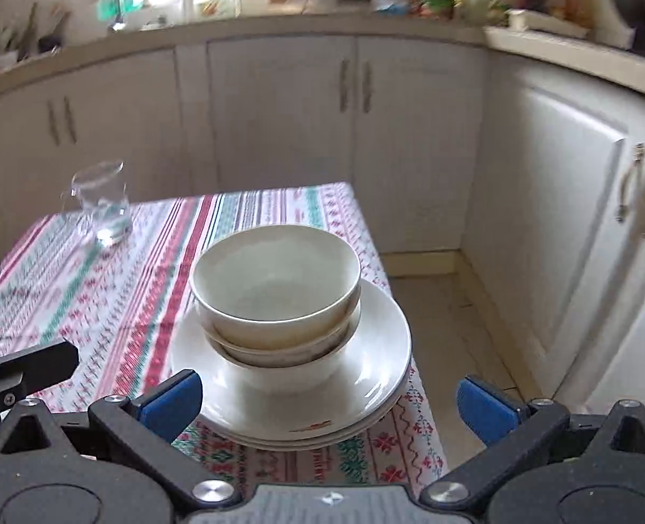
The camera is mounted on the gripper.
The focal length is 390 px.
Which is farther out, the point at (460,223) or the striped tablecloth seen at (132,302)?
point at (460,223)
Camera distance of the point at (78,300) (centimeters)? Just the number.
41
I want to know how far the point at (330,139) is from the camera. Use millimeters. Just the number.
1056
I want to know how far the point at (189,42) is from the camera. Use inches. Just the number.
33
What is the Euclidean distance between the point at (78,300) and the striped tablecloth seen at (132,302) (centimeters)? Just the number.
8
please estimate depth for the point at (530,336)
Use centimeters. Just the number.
87
